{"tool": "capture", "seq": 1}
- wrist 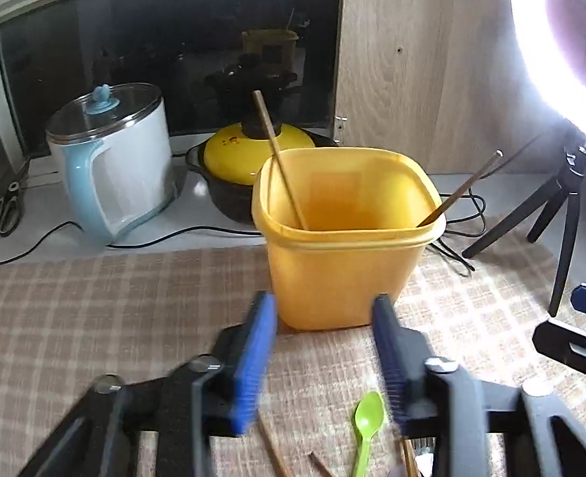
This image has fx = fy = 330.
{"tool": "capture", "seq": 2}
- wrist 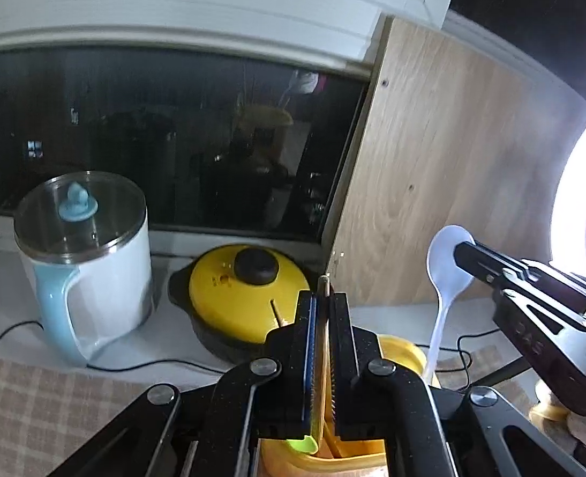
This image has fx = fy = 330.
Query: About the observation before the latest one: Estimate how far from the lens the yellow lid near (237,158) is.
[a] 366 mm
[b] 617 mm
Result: [a] 366 mm
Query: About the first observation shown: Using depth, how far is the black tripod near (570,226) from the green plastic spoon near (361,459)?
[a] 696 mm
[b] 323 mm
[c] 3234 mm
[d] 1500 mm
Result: [b] 323 mm
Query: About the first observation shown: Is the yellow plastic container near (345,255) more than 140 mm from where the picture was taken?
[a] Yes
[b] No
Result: [a] Yes
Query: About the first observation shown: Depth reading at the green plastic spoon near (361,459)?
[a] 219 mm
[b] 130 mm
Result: [a] 219 mm
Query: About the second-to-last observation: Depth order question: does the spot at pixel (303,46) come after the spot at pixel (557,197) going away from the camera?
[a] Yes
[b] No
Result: [a] Yes
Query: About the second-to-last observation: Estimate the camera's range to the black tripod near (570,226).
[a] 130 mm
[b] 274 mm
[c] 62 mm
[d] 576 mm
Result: [b] 274 mm
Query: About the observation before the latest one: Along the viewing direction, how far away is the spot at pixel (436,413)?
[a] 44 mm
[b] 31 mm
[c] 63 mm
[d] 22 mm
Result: [c] 63 mm
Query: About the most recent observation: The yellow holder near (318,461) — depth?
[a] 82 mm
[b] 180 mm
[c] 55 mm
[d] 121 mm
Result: [b] 180 mm
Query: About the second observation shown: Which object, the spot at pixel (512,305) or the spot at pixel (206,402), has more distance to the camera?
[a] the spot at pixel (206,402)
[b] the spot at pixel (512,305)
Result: [b] the spot at pixel (512,305)
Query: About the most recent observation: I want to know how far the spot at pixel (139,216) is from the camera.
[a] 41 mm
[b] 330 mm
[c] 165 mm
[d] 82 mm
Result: [b] 330 mm
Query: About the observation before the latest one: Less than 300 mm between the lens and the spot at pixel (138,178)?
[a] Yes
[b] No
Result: [b] No
